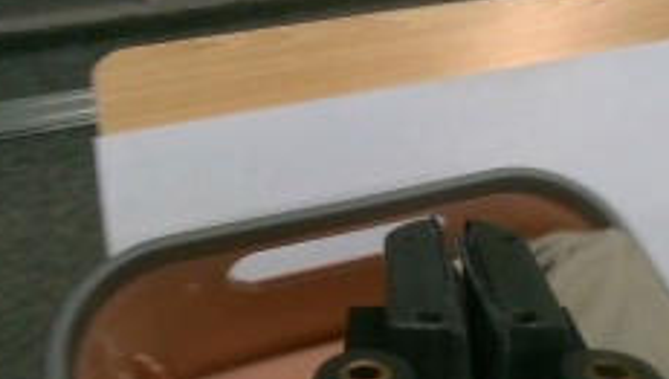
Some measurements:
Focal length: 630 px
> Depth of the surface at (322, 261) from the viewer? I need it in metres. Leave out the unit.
0.268
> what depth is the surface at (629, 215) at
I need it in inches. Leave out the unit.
13.2
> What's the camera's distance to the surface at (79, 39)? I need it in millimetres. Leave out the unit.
1352
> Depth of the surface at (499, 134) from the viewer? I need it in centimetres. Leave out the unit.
36.9
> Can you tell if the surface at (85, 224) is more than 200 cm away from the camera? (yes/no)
No
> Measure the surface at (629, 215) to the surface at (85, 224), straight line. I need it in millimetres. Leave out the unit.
939
